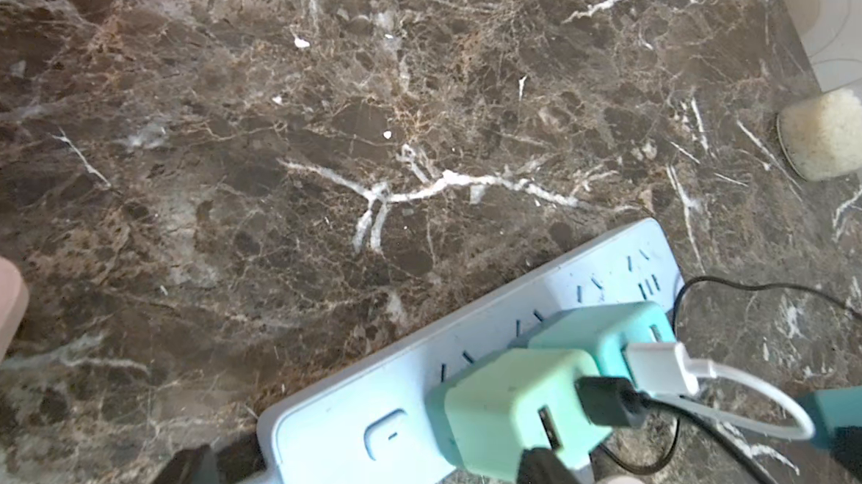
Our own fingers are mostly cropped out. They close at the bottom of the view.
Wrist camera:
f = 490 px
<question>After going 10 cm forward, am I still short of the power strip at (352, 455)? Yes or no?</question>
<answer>No.</answer>
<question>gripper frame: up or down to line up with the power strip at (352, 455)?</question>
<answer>Down.</answer>
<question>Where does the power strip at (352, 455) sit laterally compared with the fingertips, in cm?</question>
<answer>Left by 0.4 cm.</answer>
